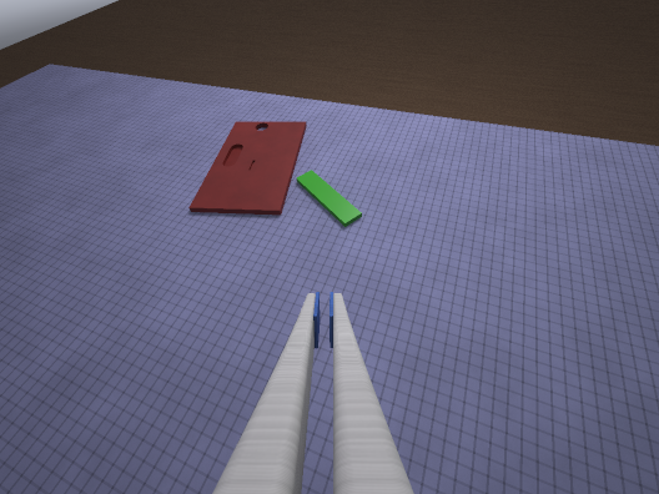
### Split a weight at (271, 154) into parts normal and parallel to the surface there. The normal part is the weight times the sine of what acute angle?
roughly 90 degrees

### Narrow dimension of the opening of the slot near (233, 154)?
roughly 2.1 centimeters

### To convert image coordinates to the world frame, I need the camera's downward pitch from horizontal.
roughly 53 degrees

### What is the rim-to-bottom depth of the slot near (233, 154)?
roughly 0.6 centimeters

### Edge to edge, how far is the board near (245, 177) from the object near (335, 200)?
roughly 0.9 centimeters

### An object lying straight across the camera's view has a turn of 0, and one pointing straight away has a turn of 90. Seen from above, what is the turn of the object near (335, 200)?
roughly 53 degrees

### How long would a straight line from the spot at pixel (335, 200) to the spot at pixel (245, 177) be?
roughly 14.0 centimeters

